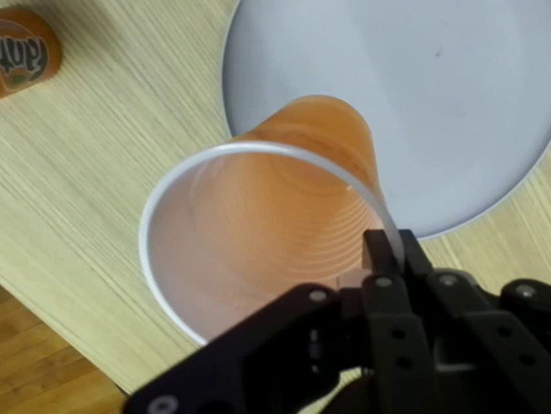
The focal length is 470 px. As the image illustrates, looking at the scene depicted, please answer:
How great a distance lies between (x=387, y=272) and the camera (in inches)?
5.13

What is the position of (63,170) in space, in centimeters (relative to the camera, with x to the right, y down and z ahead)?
(-18.9, -3.3, 43.5)

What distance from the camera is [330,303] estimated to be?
0.115 m

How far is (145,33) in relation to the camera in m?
0.373

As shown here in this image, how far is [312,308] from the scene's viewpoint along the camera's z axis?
0.112m

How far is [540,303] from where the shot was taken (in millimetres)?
111

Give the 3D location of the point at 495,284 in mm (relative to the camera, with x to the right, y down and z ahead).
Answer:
(211, 75, 441)

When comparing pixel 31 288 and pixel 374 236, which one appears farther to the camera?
pixel 31 288

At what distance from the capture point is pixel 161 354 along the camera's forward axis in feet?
1.725

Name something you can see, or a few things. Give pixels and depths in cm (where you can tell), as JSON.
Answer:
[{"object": "gray plate", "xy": [435, 79], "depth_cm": 35.9}, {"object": "orange cup", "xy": [274, 217]}]

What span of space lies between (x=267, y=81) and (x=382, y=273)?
10.80 inches

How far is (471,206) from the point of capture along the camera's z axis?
1.302 ft

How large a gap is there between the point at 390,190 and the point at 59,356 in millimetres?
1502

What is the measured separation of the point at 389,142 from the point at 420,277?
0.272 metres

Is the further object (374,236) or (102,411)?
(102,411)

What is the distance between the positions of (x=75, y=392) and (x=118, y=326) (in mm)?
1337

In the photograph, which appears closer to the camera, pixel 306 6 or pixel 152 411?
pixel 152 411

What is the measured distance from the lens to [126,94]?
39.6cm
